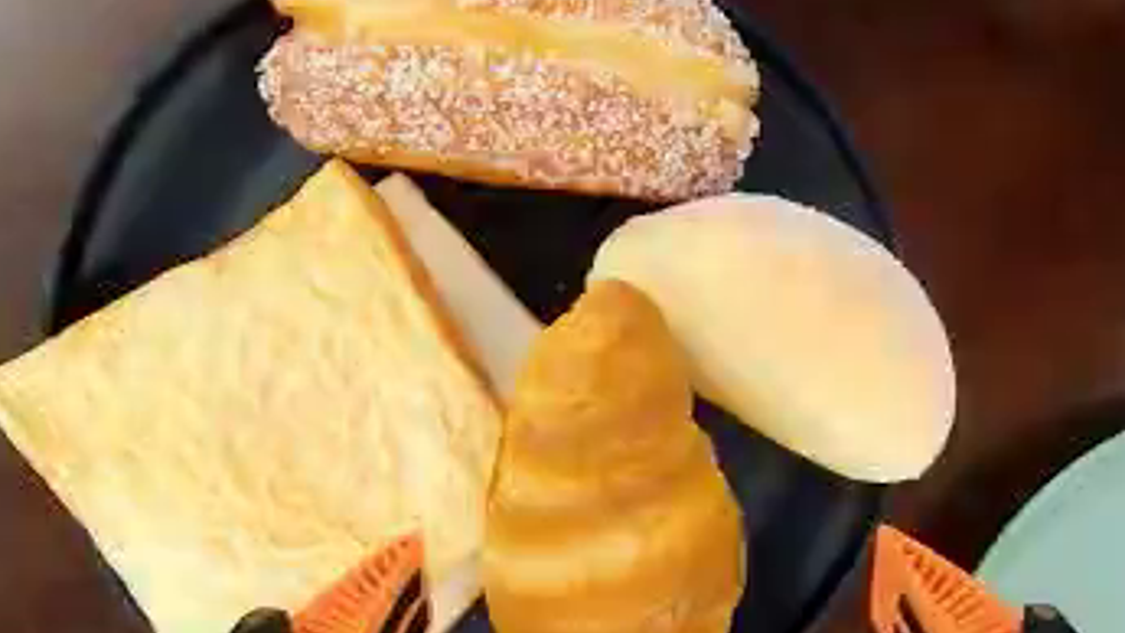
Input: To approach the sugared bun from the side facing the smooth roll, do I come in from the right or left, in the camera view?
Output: right
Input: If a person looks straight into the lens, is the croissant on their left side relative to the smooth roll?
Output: no
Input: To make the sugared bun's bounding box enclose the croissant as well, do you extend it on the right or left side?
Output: right
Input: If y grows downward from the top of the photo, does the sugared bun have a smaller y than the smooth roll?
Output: yes
